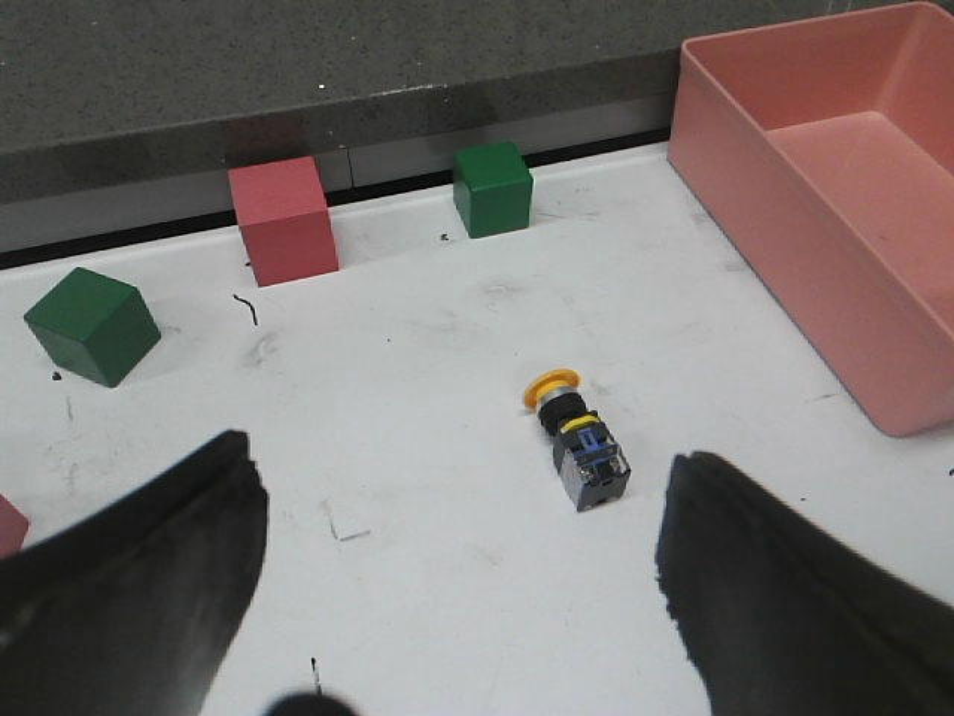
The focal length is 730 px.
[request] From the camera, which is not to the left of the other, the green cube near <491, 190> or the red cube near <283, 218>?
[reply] the green cube
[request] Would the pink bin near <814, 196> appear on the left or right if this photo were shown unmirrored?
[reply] right
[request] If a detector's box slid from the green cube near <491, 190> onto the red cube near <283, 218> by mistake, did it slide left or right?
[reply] left
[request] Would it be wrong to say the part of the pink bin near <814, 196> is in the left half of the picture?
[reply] yes
